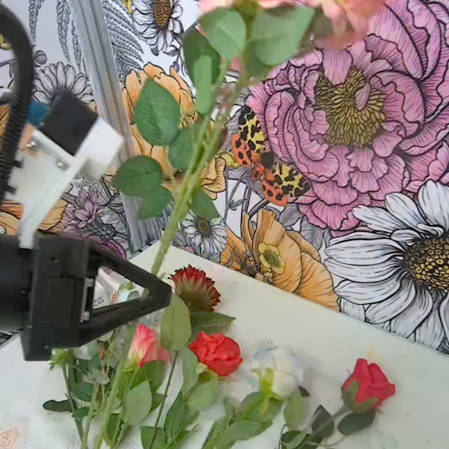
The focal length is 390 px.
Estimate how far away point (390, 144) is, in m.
0.49
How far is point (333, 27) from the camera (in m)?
0.25
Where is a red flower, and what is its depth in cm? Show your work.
Location: (215, 350)
Opposite edges: (198, 336), (237, 367)
Apparent size = sqrt((237 - 198)^2 + (367 - 336)^2) = 50 px
Actual size ≈ 6.9 cm
Distance = focal length * actual size / apparent size = 390 * 6.9 / 50 = 53.8 cm
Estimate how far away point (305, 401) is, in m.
0.52
